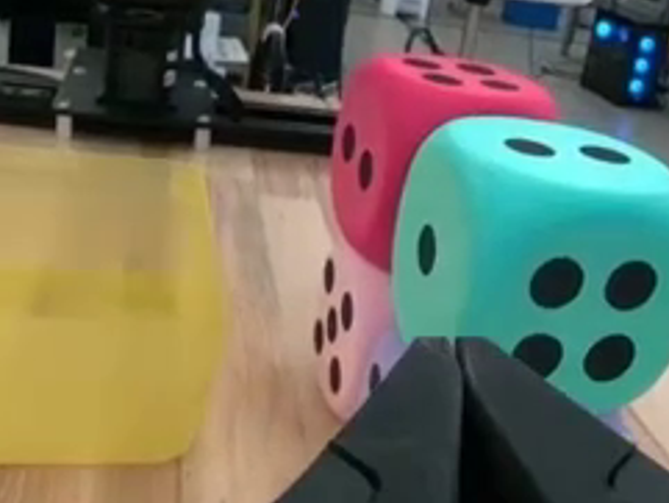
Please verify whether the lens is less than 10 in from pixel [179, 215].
No.
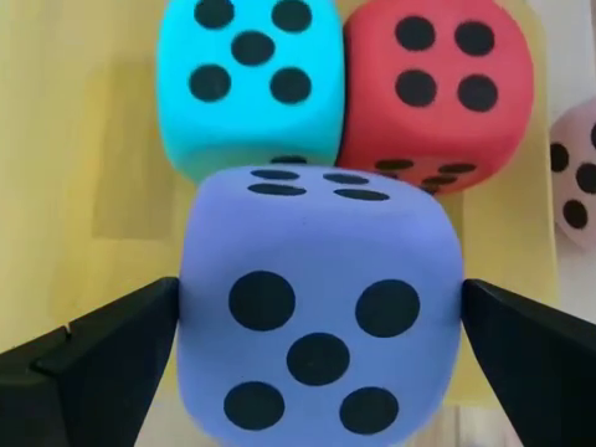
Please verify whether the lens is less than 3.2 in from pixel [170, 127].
No.
